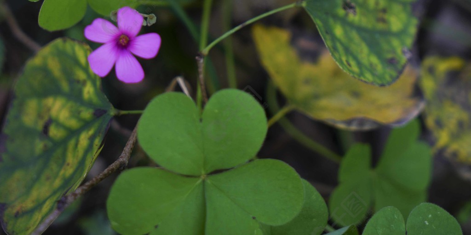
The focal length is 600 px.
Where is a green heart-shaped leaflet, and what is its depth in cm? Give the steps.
Position in the image: (204, 136)
Edges: (137, 136), (267, 128)
Apparent span = sqrt((267 - 137)**2 + (136 - 128)**2) = 130 px
True span ~ 2.6 cm
Depth = focal length * true span / apparent span = 600 * 2.6 / 130 = 12.0 cm
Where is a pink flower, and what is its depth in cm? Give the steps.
Position in the image: (121, 46)
Edges: (119, 79), (124, 6)
Apparent span = sqrt((124 - 119)**2 + (79 - 6)**2) = 73 px
True span ~ 1.5 cm
Depth = focal length * true span / apparent span = 600 * 1.5 / 73 = 12.3 cm
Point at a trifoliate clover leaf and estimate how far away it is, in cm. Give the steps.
Position in the image: (382, 178)
Edges: (330, 212), (428, 147)
Apparent span = sqrt((428 - 330)**2 + (212 - 147)**2) = 118 px
True span ~ 3.2 cm
Depth = focal length * true span / apparent span = 600 * 3.2 / 118 = 16.3 cm
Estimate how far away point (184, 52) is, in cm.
19.6
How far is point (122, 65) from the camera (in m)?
0.123
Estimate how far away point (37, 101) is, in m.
0.131
